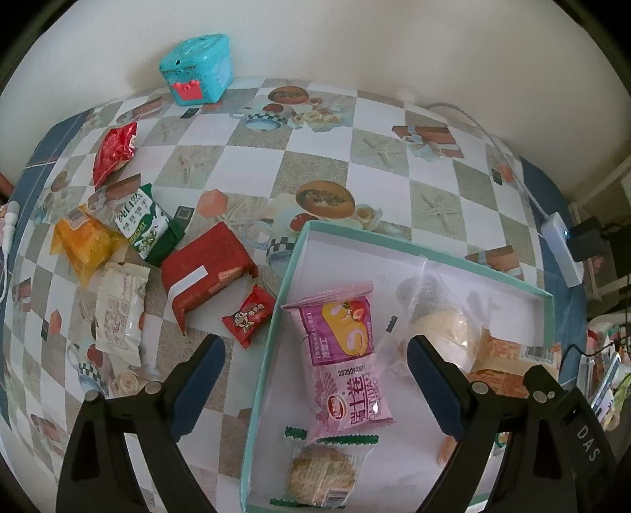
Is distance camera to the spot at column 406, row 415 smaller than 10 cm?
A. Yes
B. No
B.
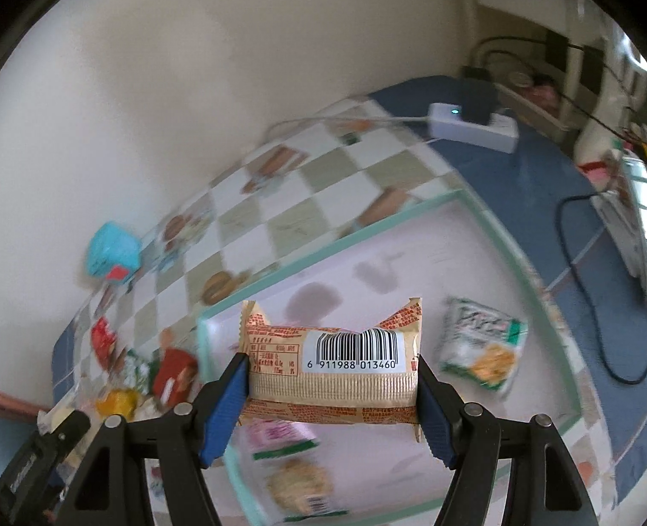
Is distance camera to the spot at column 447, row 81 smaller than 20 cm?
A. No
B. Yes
A.
